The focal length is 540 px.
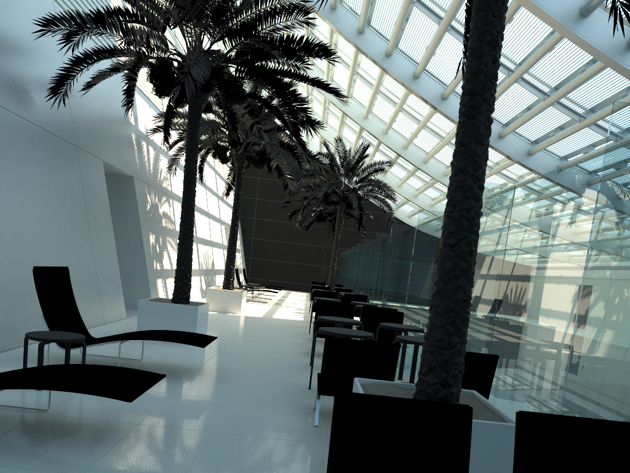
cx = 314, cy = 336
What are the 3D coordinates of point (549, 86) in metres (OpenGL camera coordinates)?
(5.23, 5.56, -11.95)

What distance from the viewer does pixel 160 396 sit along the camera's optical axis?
218 inches

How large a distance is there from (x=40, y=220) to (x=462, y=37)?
958cm

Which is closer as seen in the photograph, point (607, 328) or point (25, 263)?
point (607, 328)

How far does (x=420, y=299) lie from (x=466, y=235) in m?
5.31

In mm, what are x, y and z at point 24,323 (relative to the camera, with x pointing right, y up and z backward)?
(-4005, 185, -7406)

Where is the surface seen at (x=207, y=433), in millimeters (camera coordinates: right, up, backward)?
(-918, -822, -4559)

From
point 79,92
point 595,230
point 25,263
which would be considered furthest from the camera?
point 79,92

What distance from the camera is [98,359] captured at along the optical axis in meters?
7.03

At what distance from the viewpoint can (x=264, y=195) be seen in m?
33.4

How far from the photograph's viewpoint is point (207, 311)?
32.2ft

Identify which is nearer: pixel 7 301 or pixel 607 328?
pixel 607 328

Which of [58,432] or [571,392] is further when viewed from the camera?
[58,432]

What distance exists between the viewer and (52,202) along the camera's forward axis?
8.61m

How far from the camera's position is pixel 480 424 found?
11.1 ft

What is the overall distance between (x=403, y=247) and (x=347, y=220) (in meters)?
22.6

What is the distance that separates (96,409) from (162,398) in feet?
2.47

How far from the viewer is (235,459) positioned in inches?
159

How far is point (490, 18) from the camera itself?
359cm

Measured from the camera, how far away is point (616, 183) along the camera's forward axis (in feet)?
10.5

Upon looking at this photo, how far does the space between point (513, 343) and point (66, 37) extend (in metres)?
8.44

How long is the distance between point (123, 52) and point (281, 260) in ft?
82.7

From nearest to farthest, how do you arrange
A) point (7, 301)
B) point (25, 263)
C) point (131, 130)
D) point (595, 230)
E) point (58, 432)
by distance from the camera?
point (595, 230) < point (58, 432) < point (7, 301) < point (25, 263) < point (131, 130)
